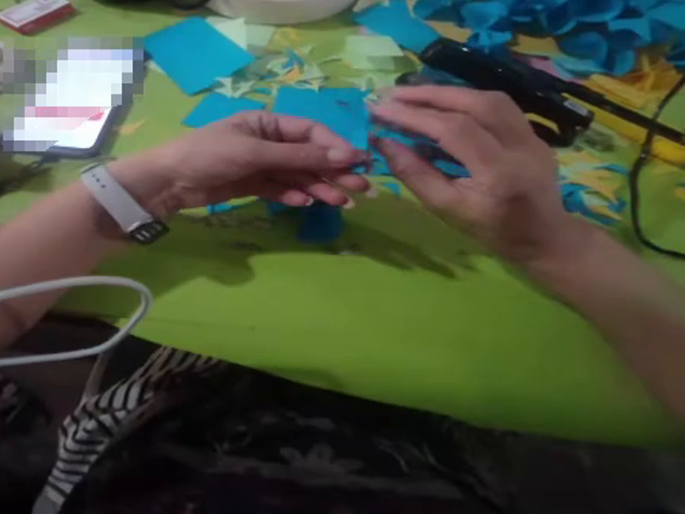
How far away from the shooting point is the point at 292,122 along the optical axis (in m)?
0.269

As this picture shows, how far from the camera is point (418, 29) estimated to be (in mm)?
448

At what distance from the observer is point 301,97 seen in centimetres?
38.8

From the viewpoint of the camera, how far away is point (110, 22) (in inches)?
15.24

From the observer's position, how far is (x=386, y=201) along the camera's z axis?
36.6 centimetres

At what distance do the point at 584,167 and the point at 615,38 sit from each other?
17.0cm

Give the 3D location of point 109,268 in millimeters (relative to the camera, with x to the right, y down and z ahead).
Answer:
(-150, 13, 306)

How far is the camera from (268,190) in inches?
11.76

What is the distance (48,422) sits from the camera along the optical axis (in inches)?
12.26

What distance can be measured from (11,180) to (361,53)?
343 mm

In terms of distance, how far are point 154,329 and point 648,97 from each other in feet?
1.580

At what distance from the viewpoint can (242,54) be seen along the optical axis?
0.379 metres

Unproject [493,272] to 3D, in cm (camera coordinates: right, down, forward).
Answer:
(9.4, 0.9, 36.0)

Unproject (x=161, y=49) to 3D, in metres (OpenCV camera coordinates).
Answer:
(-0.163, -0.249, 0.381)

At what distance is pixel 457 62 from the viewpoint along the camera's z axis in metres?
0.378
